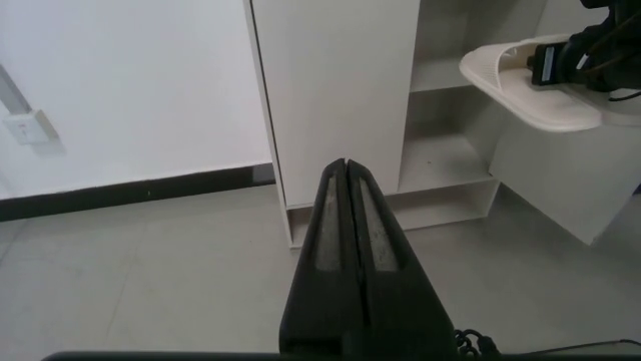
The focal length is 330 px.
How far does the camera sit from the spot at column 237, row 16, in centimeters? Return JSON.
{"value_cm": 64.0}

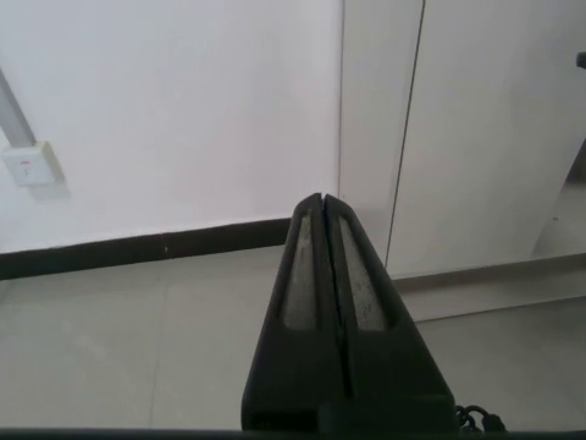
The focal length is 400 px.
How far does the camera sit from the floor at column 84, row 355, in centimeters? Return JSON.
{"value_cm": 64.1}

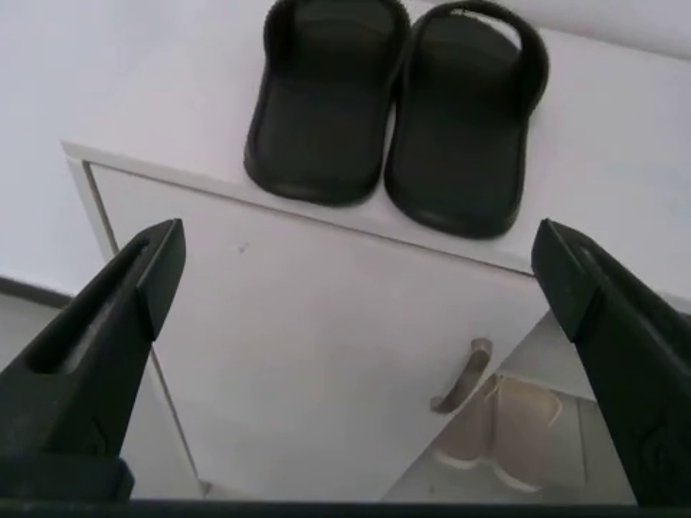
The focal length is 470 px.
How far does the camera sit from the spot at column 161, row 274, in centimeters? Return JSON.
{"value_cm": 10.6}

